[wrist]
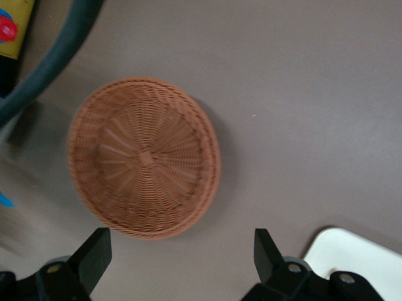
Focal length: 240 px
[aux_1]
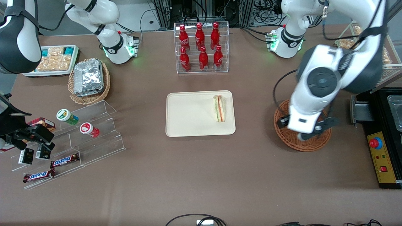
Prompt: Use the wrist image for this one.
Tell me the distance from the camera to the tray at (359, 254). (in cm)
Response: approximately 42.3 cm

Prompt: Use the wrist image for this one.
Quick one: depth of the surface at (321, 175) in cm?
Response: approximately 42.0 cm

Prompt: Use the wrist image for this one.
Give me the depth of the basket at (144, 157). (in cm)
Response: approximately 47.3 cm

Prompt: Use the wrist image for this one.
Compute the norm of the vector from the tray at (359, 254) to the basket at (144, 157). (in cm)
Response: approximately 42.4 cm

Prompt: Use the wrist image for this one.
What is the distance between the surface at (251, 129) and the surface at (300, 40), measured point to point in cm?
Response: approximately 16.3 cm

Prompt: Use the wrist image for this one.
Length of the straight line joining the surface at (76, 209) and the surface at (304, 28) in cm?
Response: approximately 57.7 cm

